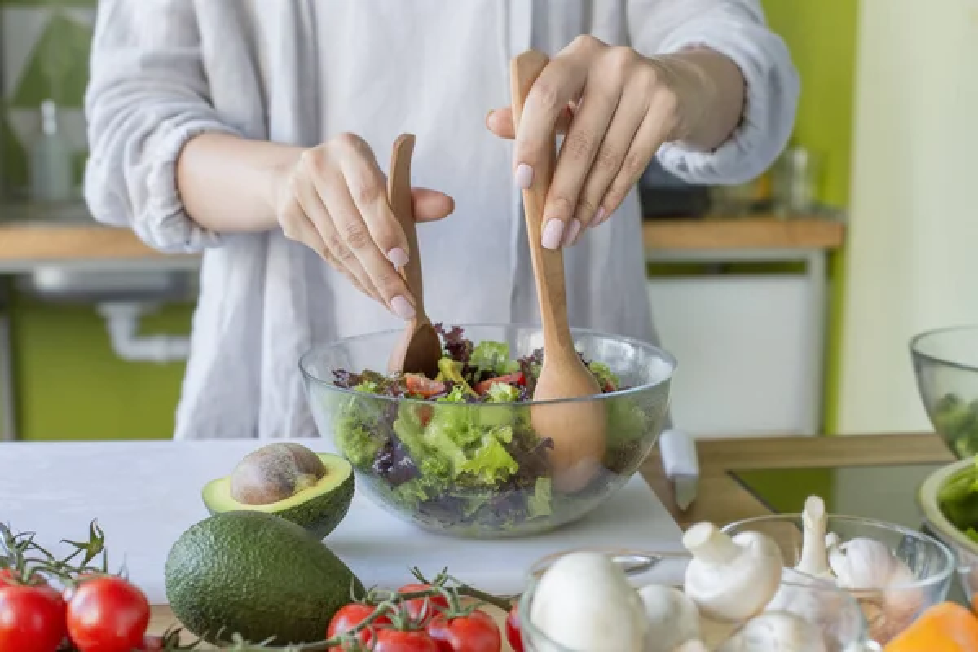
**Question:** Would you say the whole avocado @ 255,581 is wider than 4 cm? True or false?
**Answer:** true

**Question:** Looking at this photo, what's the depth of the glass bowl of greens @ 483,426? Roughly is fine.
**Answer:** approximately 108 cm

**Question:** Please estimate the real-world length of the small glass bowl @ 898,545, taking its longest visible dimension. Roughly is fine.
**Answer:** approximately 12 cm

